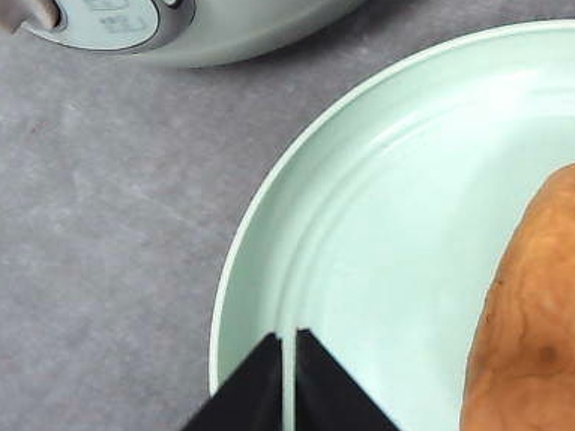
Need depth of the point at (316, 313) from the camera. 24.0 centimetres
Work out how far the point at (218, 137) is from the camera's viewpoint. 29.0 centimetres
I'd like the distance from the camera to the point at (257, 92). 29.0 centimetres
